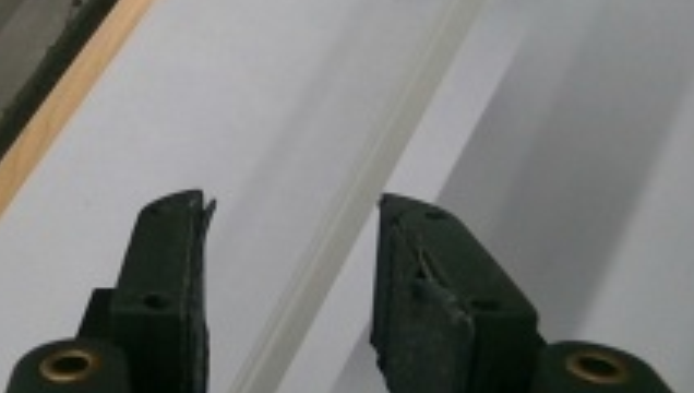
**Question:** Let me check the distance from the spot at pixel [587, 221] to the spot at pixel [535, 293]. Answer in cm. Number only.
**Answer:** 3.9

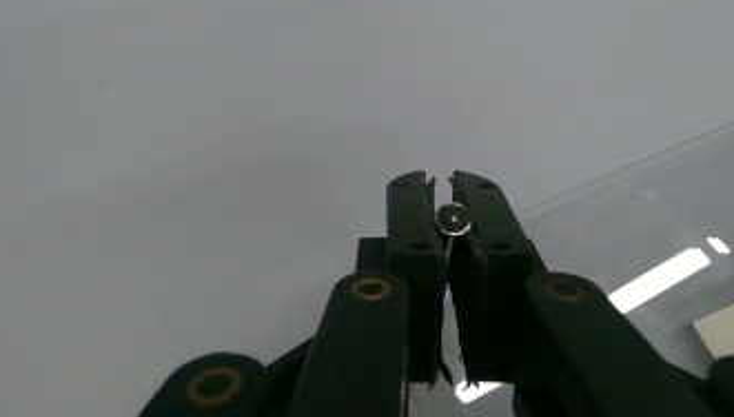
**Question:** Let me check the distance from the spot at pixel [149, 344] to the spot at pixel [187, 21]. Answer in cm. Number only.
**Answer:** 13.8

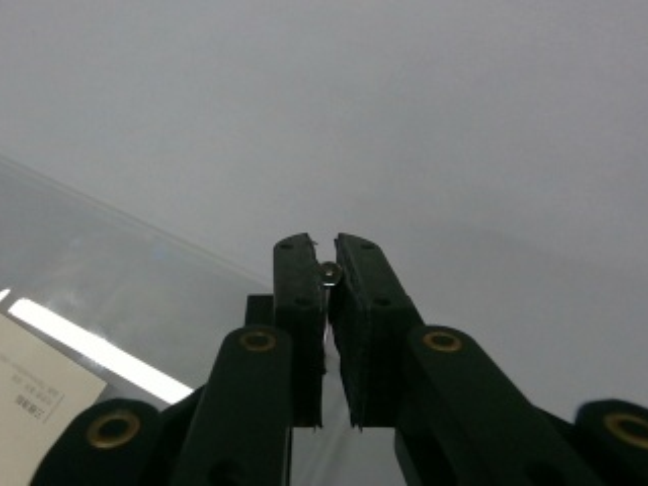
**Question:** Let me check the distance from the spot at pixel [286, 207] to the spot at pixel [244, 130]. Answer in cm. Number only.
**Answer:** 4.0

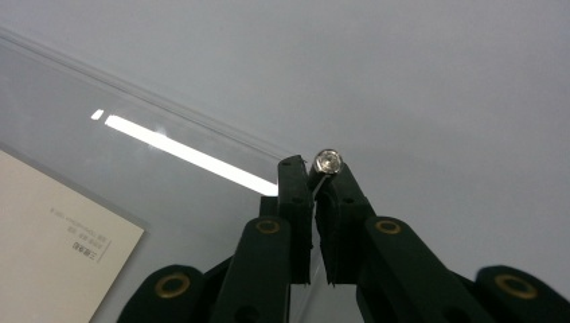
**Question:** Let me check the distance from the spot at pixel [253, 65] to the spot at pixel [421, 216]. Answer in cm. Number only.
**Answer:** 10.5

